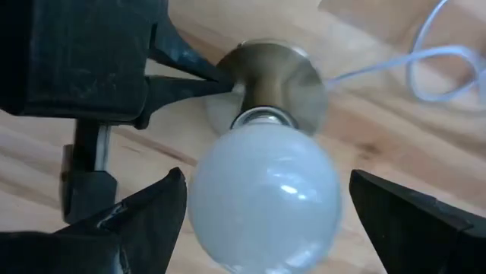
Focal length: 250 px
(1) Range to the bulb at pixel (266, 199)? Measure in inches. Round it. Spell it out.
Solution: Three inches
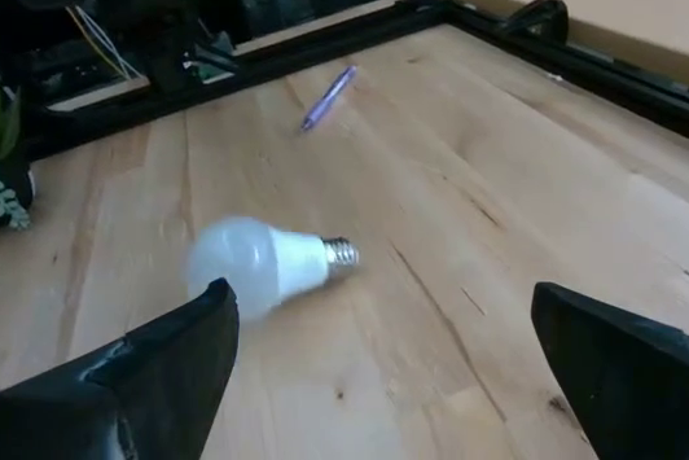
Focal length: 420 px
(2) Range to the lightbulb at pixel (268, 261)? Measure in inches. Round it. Spell it out.
Solution: Nine inches
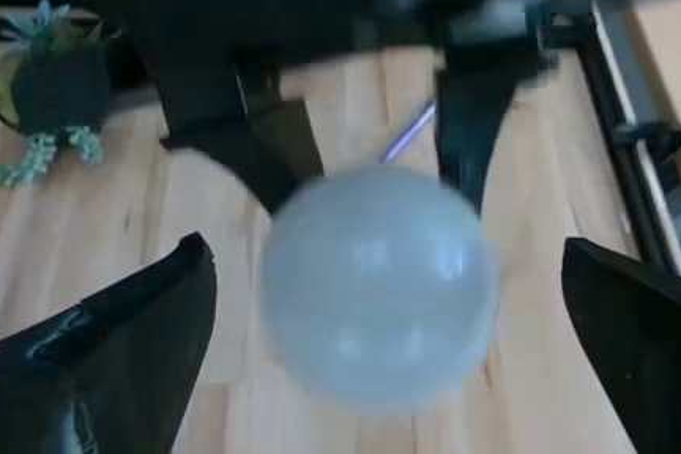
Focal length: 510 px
(3) Range to the globe at pixel (375, 287)? Measure in inches. Round it. Spell it out.
Solution: Four inches
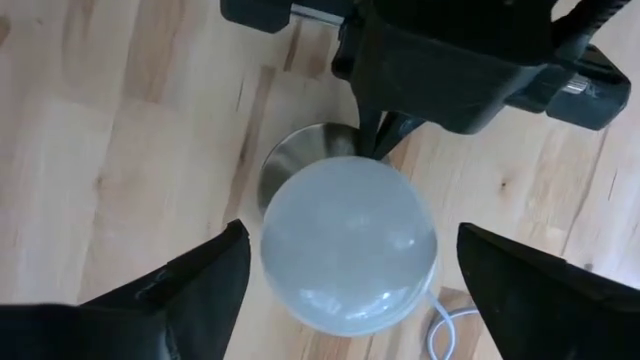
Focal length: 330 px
(4) Range to the lightbulb at pixel (348, 248)? Measure in inches. Round it. Spell it out.
Solution: Four inches
